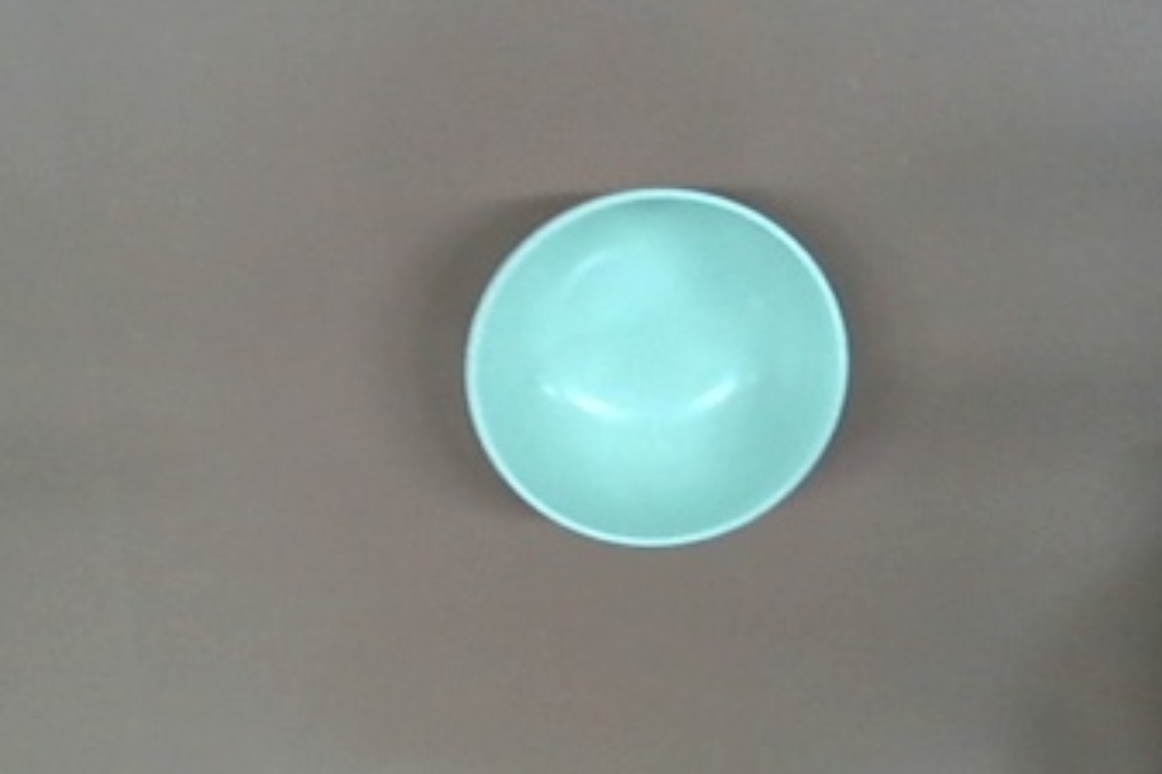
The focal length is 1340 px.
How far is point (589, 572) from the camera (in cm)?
56.1
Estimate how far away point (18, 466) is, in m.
0.543
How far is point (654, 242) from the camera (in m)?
0.499
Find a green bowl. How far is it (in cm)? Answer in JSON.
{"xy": [654, 369], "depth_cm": 52.1}
